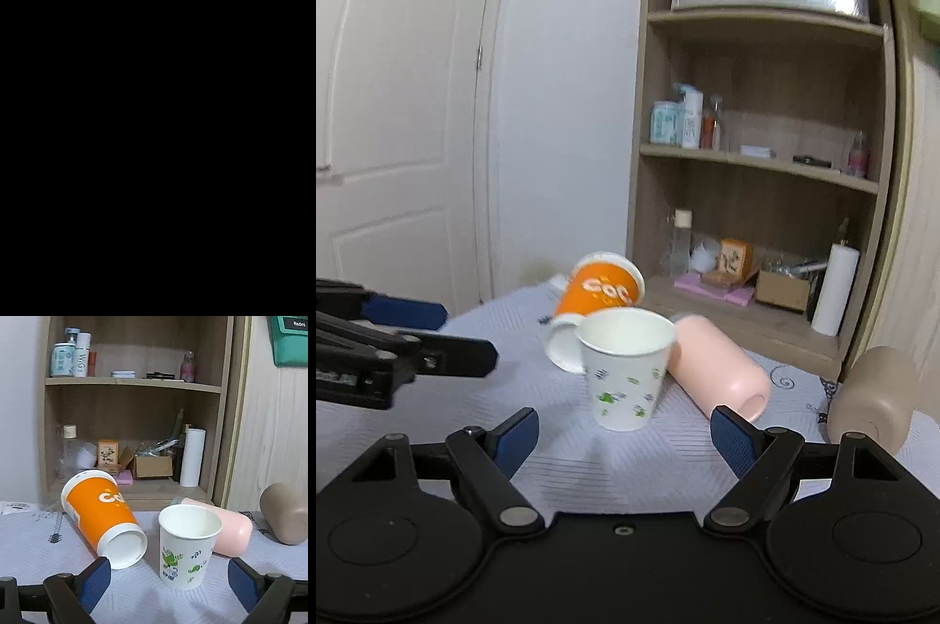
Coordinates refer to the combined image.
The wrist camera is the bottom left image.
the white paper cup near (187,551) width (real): 2 inches
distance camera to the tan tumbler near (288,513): 15 inches
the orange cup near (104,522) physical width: 3 inches
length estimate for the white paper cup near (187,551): 4 inches
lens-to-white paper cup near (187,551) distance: 10 inches
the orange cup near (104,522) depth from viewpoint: 12 inches
